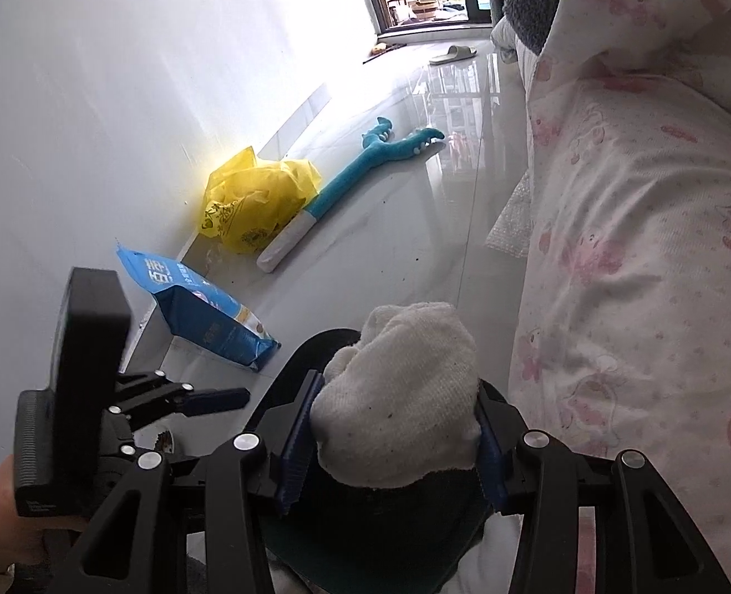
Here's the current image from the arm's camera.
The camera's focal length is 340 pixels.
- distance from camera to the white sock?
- That's 96 mm.
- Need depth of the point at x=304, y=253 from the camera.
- Looks like 825 mm.
